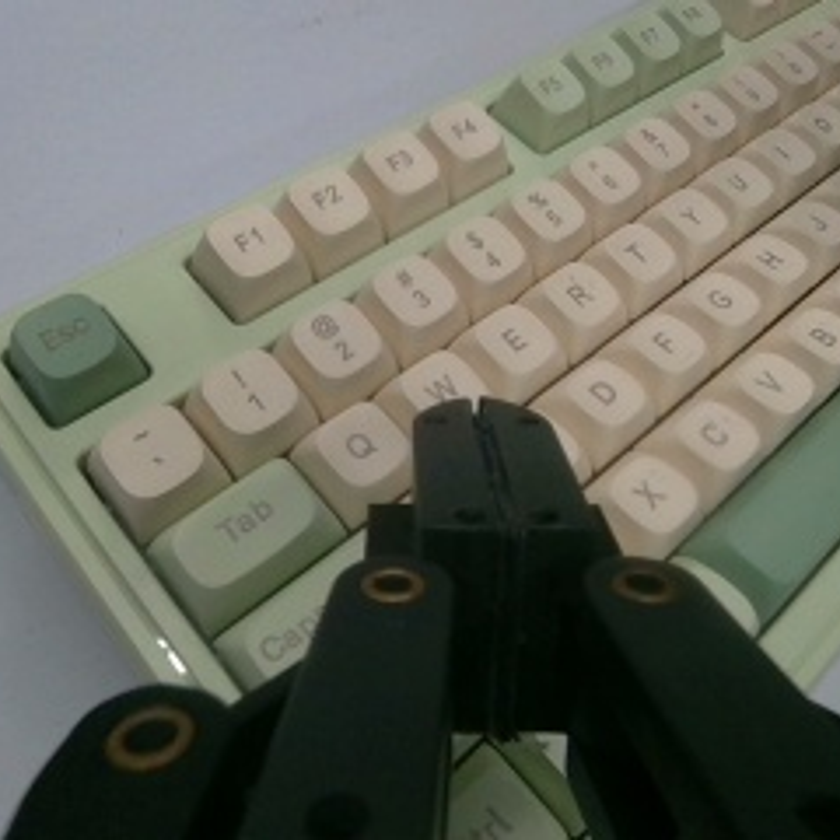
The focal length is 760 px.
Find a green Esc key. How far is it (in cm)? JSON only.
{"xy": [71, 358], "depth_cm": 12.8}
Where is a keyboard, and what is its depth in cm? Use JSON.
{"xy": [645, 246], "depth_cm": 16.1}
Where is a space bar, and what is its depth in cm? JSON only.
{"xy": [764, 540], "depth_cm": 12.9}
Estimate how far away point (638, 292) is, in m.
0.16
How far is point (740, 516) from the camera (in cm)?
13.2
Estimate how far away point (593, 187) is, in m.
0.17
